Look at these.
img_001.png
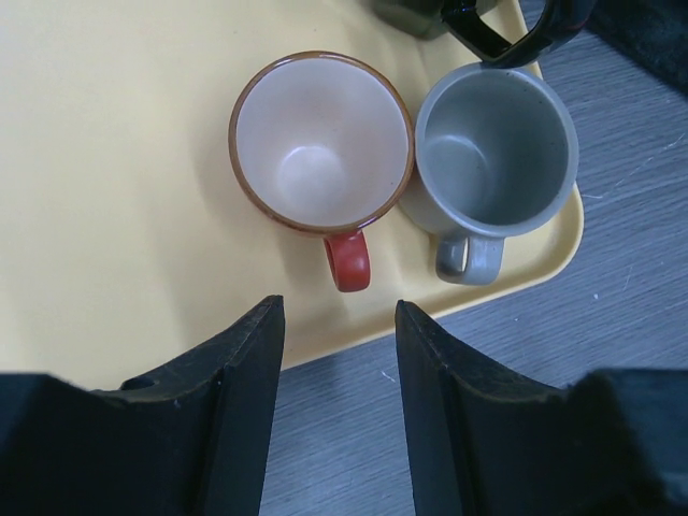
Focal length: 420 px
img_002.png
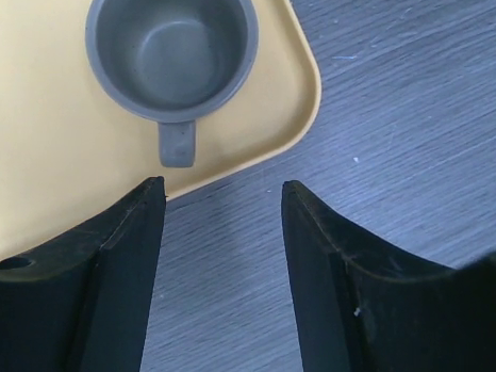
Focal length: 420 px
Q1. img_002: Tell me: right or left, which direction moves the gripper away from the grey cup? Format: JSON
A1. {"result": "right"}

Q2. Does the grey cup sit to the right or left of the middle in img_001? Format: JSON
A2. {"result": "right"}

